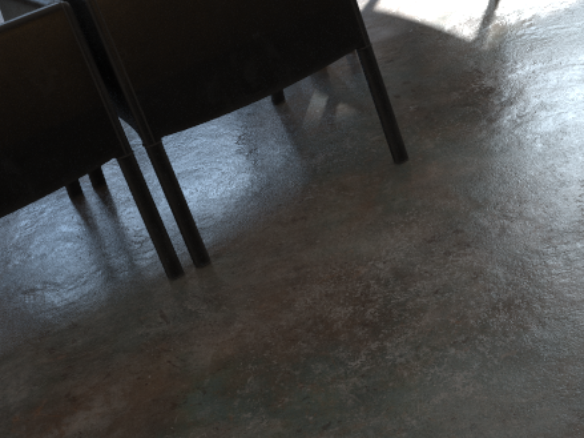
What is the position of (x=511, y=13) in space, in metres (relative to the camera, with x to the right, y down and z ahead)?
(0.78, -0.73, 4.15)

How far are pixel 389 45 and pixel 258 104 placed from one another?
1.76ft

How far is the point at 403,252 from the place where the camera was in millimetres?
2952

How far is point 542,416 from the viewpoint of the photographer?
90.2 inches

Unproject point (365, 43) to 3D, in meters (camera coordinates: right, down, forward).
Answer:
(0.20, -0.48, 3.26)

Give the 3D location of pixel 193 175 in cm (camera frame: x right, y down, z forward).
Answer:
(-29, -13, 364)

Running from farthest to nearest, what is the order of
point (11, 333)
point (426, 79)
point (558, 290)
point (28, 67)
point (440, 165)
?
point (426, 79) > point (440, 165) > point (11, 333) > point (28, 67) > point (558, 290)

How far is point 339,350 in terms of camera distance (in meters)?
2.66

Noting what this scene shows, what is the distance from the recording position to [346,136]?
11.9ft

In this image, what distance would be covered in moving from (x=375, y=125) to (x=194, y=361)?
1.16 metres

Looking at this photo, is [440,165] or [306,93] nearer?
[440,165]

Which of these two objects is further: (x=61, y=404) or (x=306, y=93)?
(x=306, y=93)

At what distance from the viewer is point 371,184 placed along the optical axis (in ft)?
10.8

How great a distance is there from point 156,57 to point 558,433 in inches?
55.2

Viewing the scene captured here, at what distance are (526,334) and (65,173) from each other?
3.91 feet

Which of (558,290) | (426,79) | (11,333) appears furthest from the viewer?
(426,79)

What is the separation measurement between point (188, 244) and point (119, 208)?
1.70 feet

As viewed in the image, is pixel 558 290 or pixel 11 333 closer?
pixel 558 290

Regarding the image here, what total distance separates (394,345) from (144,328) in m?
0.68

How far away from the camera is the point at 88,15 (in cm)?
294

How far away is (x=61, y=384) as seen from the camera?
9.30 feet

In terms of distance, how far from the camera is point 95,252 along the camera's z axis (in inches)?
132

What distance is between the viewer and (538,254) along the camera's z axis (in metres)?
2.79
